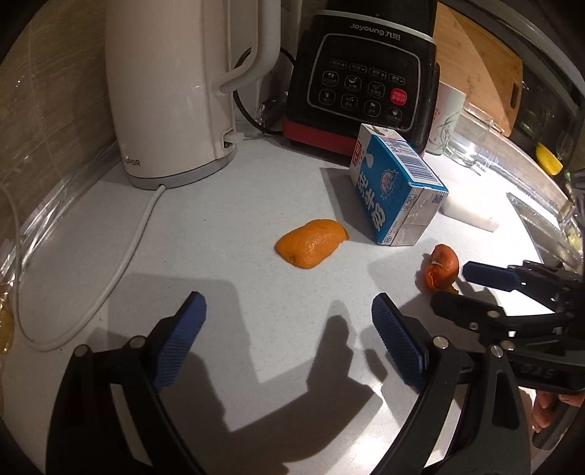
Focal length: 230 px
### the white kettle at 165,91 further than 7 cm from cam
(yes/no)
Yes.

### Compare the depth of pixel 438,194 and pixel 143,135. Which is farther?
Pixel 143,135.

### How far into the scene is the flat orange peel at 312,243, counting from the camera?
Around 16.1 cm.

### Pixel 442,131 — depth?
Around 29.1 cm.

